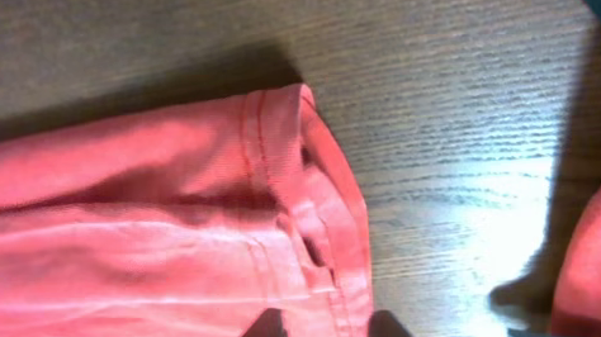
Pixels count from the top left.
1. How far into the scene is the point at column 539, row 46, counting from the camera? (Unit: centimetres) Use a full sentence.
The distance between the lens and the point at column 539, row 46 is 13.1 cm.
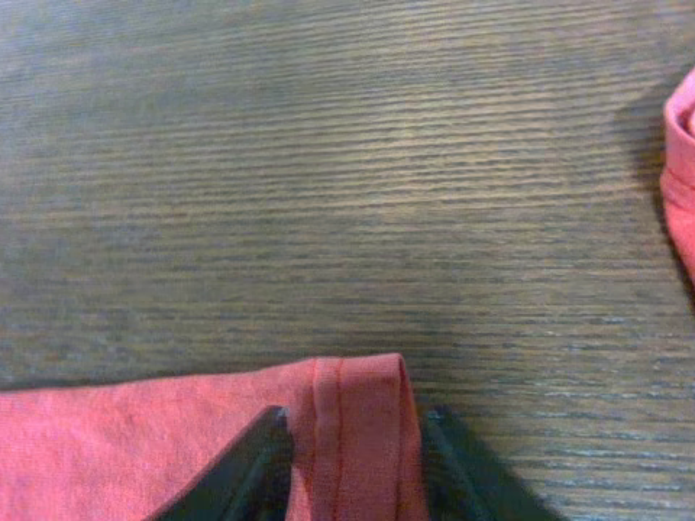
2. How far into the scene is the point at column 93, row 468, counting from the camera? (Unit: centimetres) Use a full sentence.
The distance between the lens and the point at column 93, row 468 is 11.0 cm.
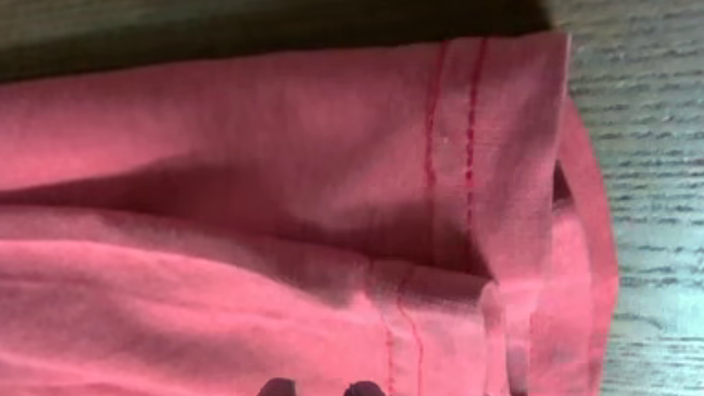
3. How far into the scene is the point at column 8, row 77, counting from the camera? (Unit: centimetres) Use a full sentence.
The distance between the lens and the point at column 8, row 77 is 13.6 cm.
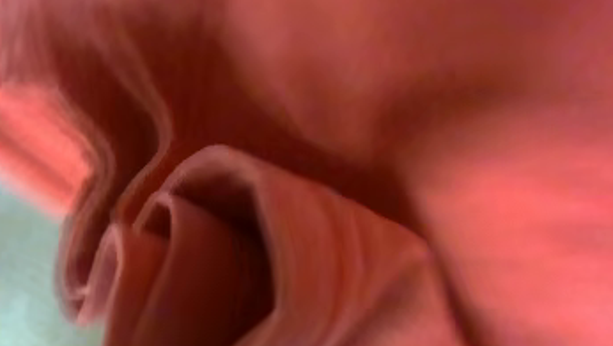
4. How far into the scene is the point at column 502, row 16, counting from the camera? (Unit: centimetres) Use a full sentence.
The distance between the lens and the point at column 502, row 16 is 9.4 cm.
